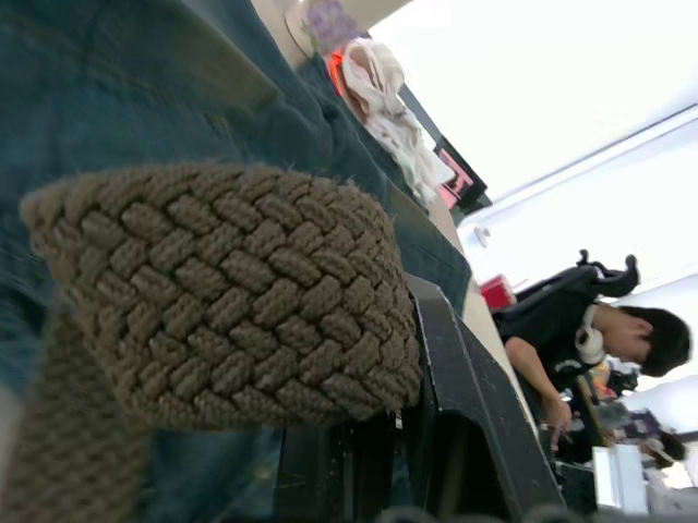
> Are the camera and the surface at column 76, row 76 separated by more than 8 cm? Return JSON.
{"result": true}
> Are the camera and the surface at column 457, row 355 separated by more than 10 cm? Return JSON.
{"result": false}
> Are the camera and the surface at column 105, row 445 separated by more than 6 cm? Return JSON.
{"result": true}
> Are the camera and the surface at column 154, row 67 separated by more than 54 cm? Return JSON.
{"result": false}
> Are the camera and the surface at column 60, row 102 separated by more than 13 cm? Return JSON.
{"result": true}
